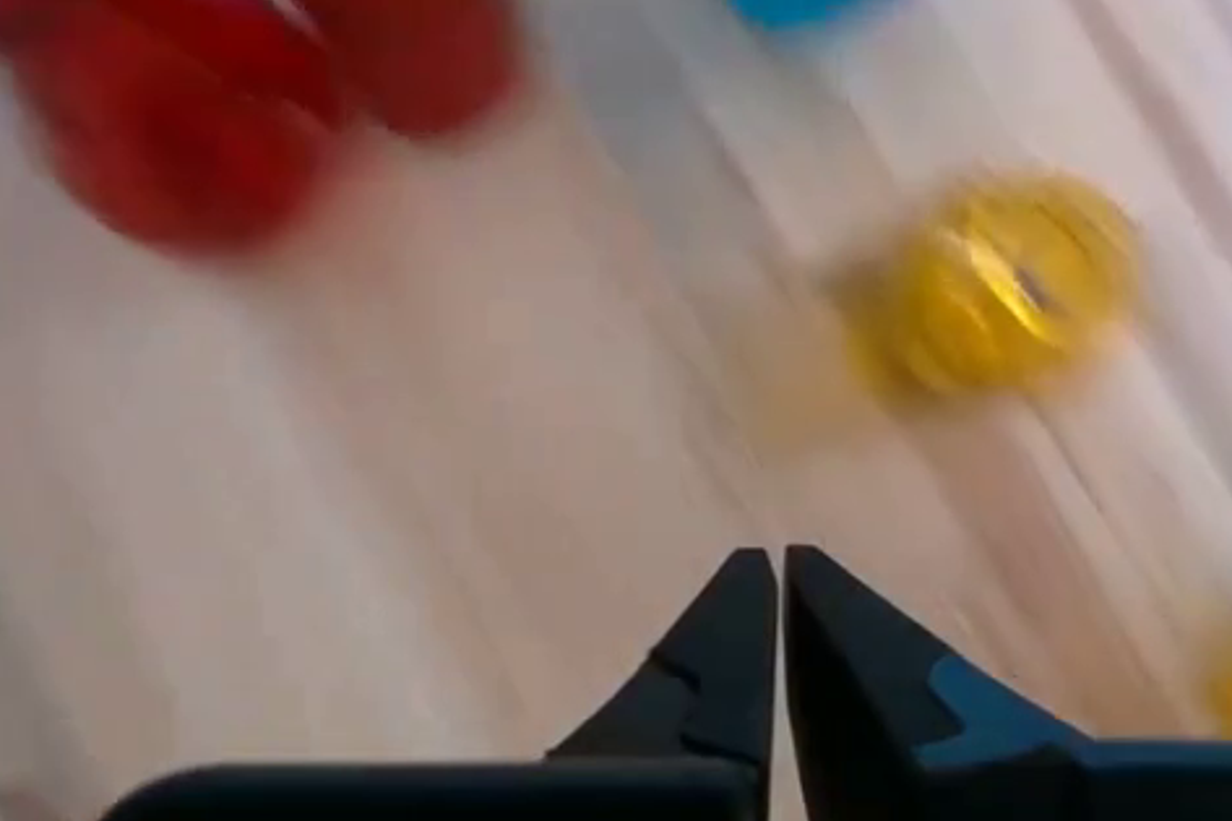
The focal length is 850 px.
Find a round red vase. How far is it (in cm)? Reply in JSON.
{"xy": [178, 89], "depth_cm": 17.3}
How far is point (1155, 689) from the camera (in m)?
0.292
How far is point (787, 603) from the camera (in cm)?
9.0
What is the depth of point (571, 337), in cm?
23.7
